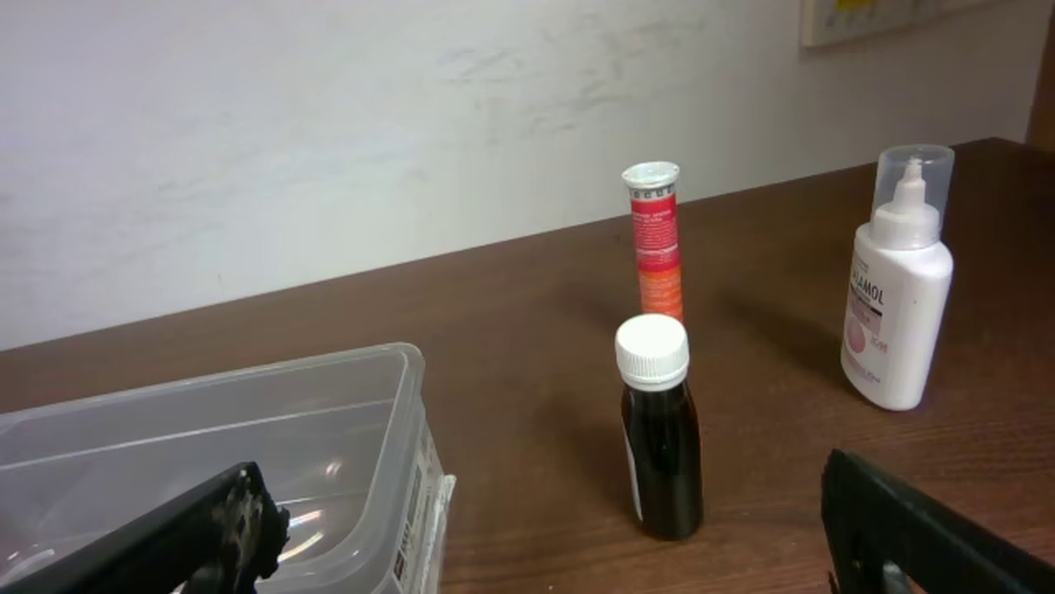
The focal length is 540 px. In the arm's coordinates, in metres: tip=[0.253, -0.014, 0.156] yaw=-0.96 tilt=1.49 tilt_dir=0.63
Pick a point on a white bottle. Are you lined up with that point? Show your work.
White bottle: pixel (902, 261)
Going straight down, the gripper lands: below the image
Gap right in the image ~ 0.175 m
Gap up in the image ~ 0.174 m
Image right, in the arm's axes = (cos(yaw), sin(yaw)) = (cos(-0.96), sin(-0.96)) = (0.574, -0.819)
Image up, in the arm's axes = (-sin(yaw), cos(yaw)) = (0.819, 0.574)
Move = gap right * image right + gap up * image up = 0.175 * (0.574, -0.819) + 0.174 * (0.819, 0.574) = (0.243, -0.043) m
Goal = tip + move = (0.253, -0.014) + (0.243, -0.043) = (0.496, -0.057) m
Distance to move = sqrt(0.243**2 + (-0.043)**2) = 0.247 m
Lined up (within 0.02 m)? 0.247 >= 0.02, so no
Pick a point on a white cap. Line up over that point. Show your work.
White cap: pixel (650, 335)
Going straight down, the gripper lands: below the image
Gap right in the image ~ 0.041 m
Gap up in the image ~ 0.119 m
Image right, in the arm's axes = (cos(yaw), sin(yaw)) = (cos(-0.96), sin(-0.96)) = (0.574, -0.819)
Image up, in the arm's axes = (-sin(yaw), cos(yaw)) = (0.819, 0.574)
Move = gap right * image right + gap up * image up = 0.041 * (0.574, -0.819) + 0.119 * (0.819, 0.574) = (0.121, 0.035) m
Goal = tip + move = (0.253, -0.014) + (0.121, 0.035) = (0.374, 0.021) m
Distance to move = sqrt(0.121**2 + 0.035**2) = 0.126 m
Lined up before the move (within 0.02 m)? 0.126 >= 0.02, so no
